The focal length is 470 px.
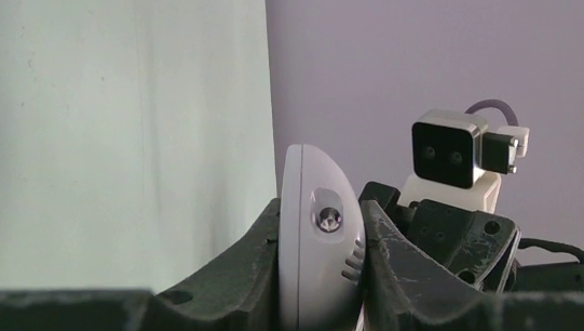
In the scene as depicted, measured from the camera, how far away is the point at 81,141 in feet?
1.168

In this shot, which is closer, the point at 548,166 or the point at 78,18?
the point at 78,18

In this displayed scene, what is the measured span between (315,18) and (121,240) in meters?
0.621

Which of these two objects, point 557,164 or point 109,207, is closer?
point 109,207

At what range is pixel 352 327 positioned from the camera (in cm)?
10.7

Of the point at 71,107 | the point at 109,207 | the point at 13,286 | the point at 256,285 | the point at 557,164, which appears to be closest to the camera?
the point at 256,285

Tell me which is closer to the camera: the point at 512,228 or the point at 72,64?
the point at 512,228

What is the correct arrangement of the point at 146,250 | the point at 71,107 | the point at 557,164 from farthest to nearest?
the point at 557,164, the point at 146,250, the point at 71,107

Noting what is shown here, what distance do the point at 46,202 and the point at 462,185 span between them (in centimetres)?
26.9

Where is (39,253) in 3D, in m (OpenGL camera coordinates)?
(-0.160, -0.056, -0.310)

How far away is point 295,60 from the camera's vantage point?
88.7cm

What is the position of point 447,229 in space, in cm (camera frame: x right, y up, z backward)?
(8.7, -3.6, -25.4)

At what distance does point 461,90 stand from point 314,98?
270 millimetres

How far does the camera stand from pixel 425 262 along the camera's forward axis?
9.5 cm

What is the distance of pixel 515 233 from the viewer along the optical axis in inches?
9.17

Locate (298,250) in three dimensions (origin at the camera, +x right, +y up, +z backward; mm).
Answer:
(2, -18, -100)

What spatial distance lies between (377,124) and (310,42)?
0.667 feet

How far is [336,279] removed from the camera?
0.331 feet

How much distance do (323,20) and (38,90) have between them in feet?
2.111

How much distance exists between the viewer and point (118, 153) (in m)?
0.400

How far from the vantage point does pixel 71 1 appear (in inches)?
14.01

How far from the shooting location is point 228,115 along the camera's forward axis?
64.9cm

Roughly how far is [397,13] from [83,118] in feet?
2.122
